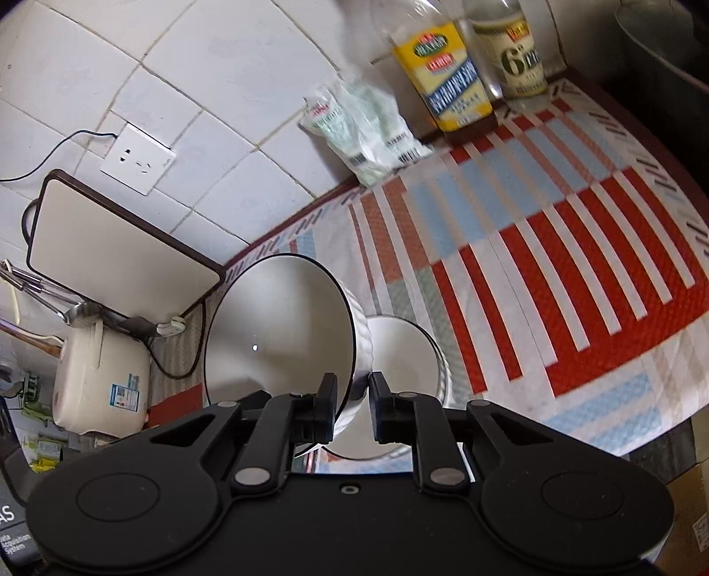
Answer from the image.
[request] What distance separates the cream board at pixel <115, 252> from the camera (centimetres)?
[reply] 44.6 centimetres
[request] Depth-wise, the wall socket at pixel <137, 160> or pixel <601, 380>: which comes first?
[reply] pixel <601, 380>
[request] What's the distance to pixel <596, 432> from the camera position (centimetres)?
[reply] 19.6 centimetres
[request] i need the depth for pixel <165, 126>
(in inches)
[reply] 12.8 inches
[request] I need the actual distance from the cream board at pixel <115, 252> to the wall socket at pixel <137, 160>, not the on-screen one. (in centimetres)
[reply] 17.9 centimetres
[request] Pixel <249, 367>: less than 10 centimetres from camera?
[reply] no
